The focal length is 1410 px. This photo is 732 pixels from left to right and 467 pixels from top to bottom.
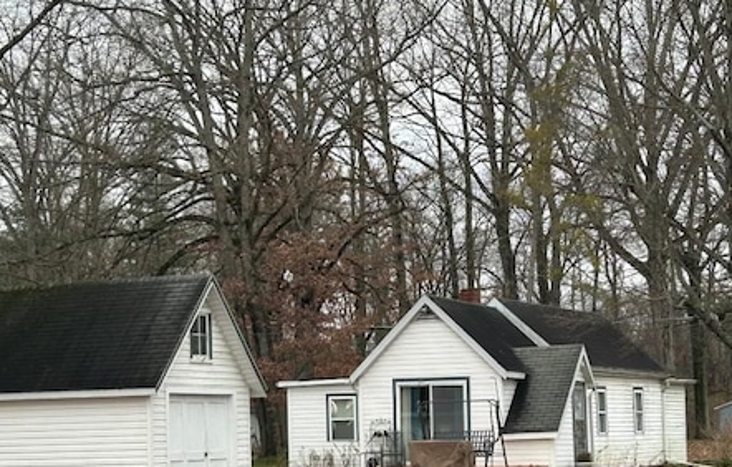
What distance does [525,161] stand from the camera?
45692 millimetres

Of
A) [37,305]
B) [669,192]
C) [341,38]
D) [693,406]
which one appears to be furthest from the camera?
[693,406]

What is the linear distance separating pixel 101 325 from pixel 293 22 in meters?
18.6

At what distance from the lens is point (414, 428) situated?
1449 inches

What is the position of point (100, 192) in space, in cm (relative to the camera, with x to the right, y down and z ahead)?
(-909, -139, 4808)

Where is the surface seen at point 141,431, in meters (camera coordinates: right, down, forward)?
(-4.17, 3.68, 26.13)

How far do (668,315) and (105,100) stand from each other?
61.4 feet

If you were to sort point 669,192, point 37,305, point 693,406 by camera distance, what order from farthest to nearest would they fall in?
point 693,406
point 669,192
point 37,305

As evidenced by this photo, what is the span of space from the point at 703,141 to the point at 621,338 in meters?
14.6

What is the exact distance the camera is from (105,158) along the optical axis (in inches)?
1730

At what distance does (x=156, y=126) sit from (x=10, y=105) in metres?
4.87

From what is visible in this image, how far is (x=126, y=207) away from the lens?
4703cm

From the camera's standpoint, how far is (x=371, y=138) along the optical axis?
168 ft

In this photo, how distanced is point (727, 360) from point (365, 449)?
39971 millimetres

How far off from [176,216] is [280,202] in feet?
12.1

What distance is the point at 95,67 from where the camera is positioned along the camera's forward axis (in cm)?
4560

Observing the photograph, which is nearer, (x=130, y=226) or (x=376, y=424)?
(x=376, y=424)

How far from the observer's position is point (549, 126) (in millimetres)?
34649

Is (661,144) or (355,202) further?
(355,202)

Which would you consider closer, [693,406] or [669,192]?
[669,192]

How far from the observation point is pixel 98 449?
86.4ft

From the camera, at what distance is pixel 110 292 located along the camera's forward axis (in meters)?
28.9

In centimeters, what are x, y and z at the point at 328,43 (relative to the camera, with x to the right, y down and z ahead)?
(-121, -617, 4591)
